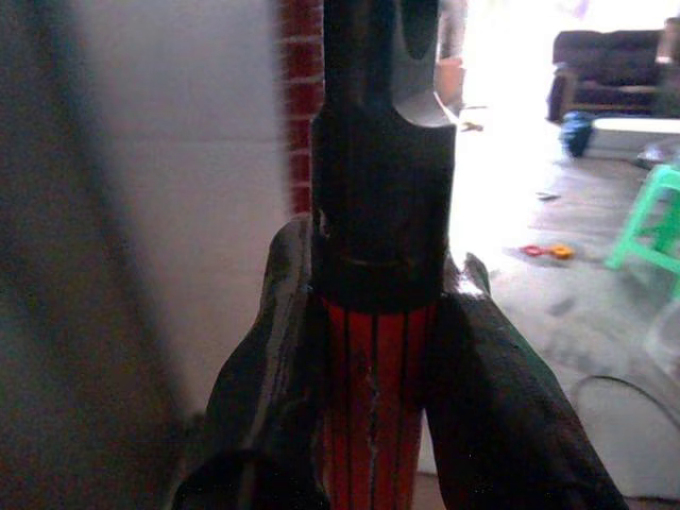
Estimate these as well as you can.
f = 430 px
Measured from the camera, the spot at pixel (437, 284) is 7.0 cm away.
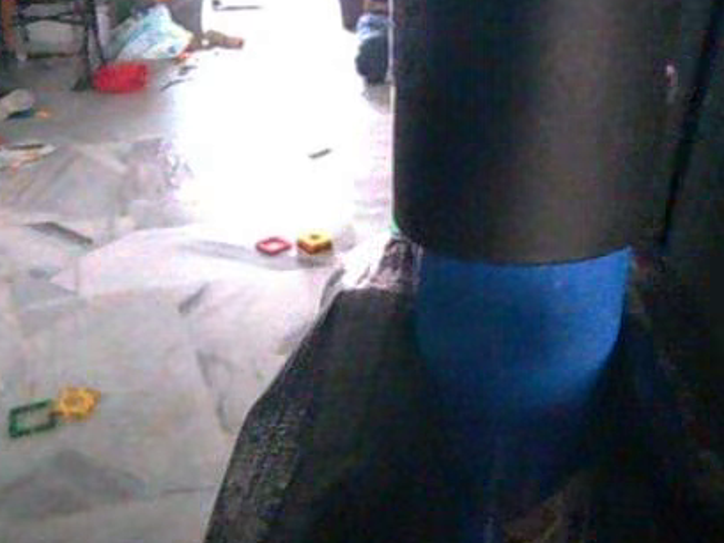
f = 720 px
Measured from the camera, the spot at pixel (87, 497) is 111.7 cm away.
